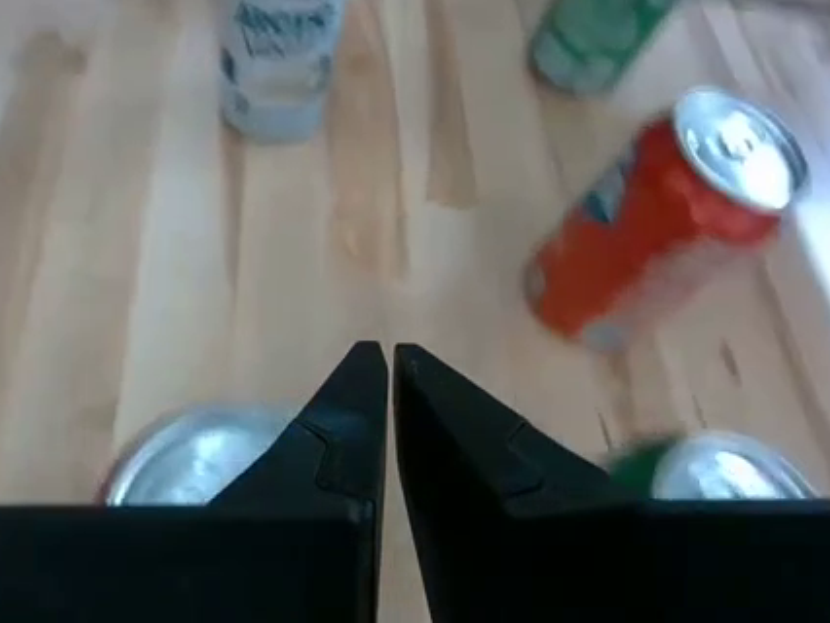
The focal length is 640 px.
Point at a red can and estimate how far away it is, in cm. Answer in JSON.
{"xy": [680, 211], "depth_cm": 22.9}
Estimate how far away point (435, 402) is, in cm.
8.1
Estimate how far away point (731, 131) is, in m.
0.237
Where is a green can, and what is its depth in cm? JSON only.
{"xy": [706, 466], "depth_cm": 16.3}
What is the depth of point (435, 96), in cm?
39.1
